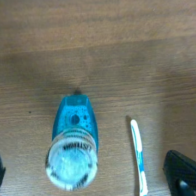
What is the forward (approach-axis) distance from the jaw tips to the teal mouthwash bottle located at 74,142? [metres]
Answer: 0.01 meters
